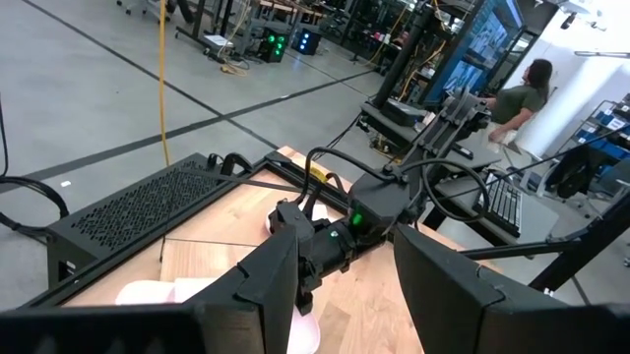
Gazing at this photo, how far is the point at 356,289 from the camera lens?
621 mm

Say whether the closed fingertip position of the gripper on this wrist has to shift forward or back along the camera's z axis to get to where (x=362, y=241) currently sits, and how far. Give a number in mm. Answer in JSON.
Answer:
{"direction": "forward", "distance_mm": 308}

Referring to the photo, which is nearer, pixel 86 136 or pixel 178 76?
pixel 86 136

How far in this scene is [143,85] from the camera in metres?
2.823

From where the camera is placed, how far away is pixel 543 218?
1169 mm

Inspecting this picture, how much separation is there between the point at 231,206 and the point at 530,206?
1.145 meters

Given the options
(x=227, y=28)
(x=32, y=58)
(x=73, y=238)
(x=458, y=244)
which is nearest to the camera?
(x=73, y=238)

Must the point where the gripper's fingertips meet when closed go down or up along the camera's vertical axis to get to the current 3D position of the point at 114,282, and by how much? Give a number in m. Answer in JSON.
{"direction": "down", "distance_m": 0.125}

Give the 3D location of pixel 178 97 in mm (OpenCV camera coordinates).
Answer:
(-1292, -766, 2948)

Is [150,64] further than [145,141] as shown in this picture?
Yes

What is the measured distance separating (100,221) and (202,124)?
200.4 centimetres

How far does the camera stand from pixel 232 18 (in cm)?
448.6

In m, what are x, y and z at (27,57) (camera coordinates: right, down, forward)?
(-2.256, -0.953, 2.449)

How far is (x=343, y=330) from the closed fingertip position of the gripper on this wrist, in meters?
0.484

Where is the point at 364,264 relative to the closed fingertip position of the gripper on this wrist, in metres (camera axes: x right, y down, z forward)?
(0.092, 0.164, 0.584)

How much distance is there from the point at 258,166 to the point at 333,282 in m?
0.359

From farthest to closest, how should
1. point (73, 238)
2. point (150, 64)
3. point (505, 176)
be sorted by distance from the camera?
1. point (150, 64)
2. point (505, 176)
3. point (73, 238)

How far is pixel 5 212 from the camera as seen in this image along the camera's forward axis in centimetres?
137.1

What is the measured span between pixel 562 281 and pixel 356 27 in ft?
18.309

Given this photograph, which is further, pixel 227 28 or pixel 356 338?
pixel 227 28

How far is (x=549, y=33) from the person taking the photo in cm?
489.1

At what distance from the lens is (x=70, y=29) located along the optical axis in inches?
124.69

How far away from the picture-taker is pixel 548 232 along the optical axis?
1075mm

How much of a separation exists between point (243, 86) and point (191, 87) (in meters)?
0.740

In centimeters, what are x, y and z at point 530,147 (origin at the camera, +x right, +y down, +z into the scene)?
(339.3, -51.3, 503.9)

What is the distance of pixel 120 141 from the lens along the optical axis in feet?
6.855

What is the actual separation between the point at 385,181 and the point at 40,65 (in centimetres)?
314.4
